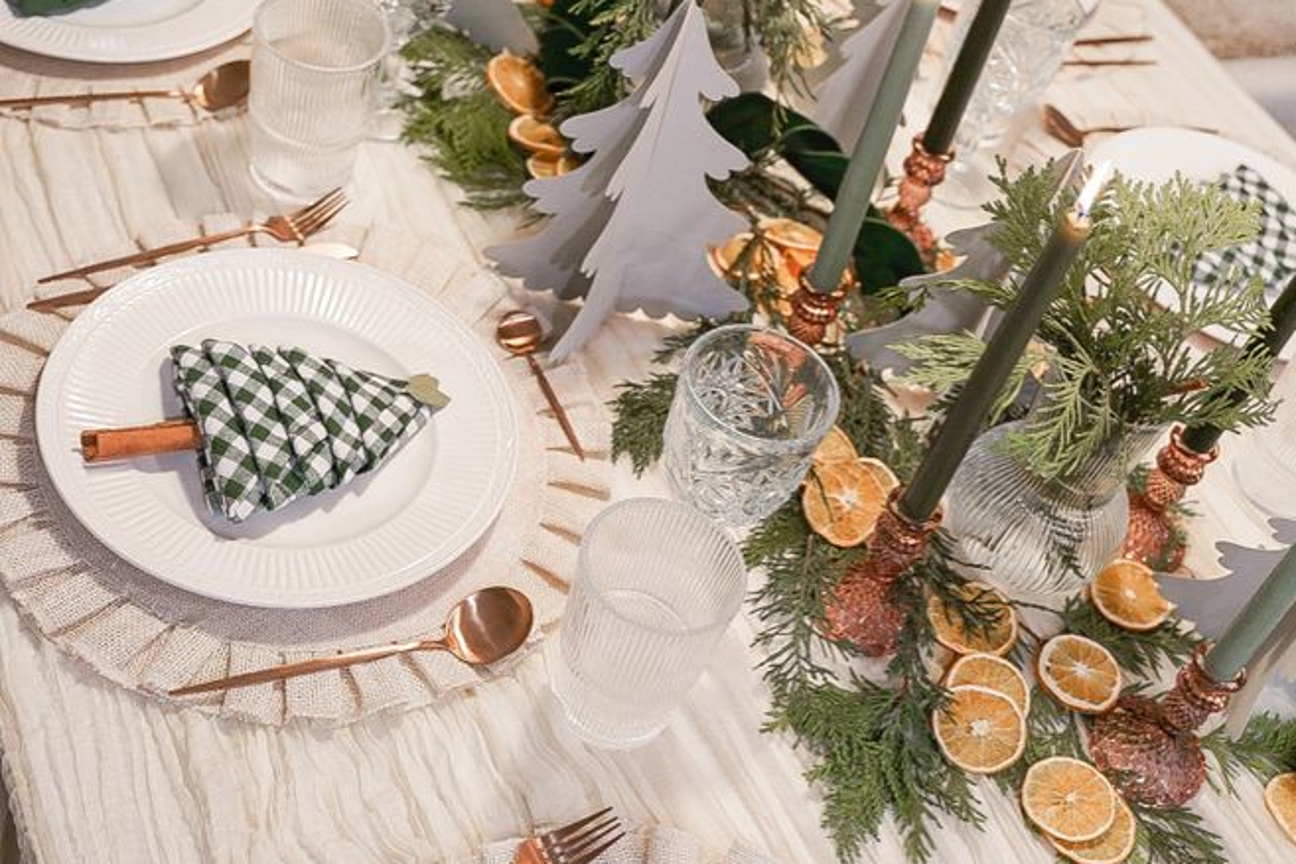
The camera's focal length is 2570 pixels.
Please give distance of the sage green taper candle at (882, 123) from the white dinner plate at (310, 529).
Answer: 0.37m
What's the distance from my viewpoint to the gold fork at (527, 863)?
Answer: 1.25m
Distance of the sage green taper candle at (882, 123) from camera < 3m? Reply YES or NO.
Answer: YES
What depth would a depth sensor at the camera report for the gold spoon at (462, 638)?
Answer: 1.32m
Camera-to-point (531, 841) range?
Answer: 1.25m
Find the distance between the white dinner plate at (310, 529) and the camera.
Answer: 1.34m
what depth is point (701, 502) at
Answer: 1.39m
